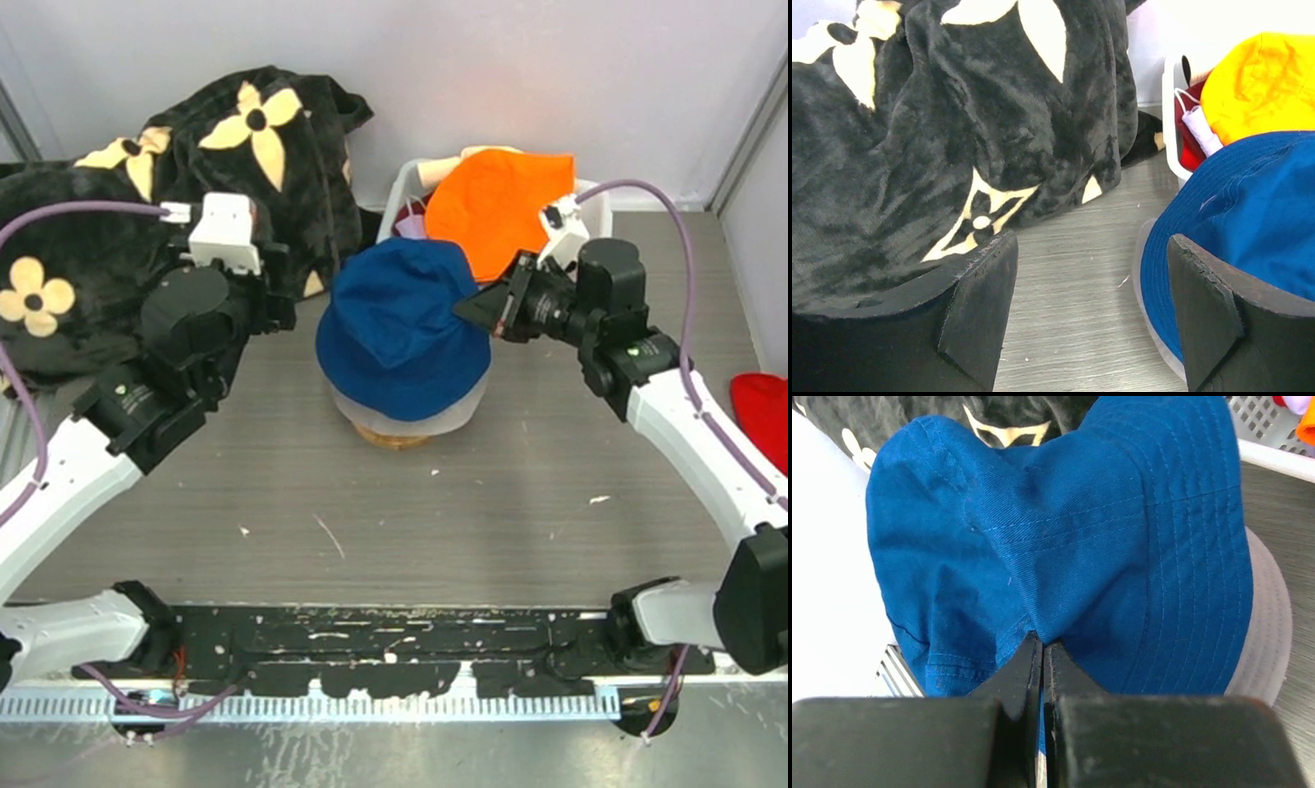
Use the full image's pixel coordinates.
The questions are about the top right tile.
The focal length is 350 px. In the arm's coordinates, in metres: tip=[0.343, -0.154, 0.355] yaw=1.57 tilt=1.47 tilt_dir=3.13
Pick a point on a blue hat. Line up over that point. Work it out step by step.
Blue hat: at (1305, 212)
Where the gripper would land: (1089, 369)
Error right in the picture: about 0.141 m
Error up in the picture: about 0.052 m
Picture right, in the arm's axes = (cos(yaw), sin(yaw)) = (cos(1.57), sin(1.57)) = (0.001, 1.000)
Picture up, in the arm's axes = (-sin(yaw), cos(yaw)) = (-1.000, 0.001)
Move = error right * picture right + error up * picture up = 0.141 * (0.001, 1.000) + 0.052 * (-1.000, 0.001) = (-0.052, 0.141) m
New position = tip + move = (0.343, -0.154) + (-0.052, 0.141) = (0.291, -0.013) m
Distance to move = sqrt((-0.052)^2 + 0.141^2) = 0.150 m
Already lined up (within 0.02 m)? 0.150 >= 0.02, so no
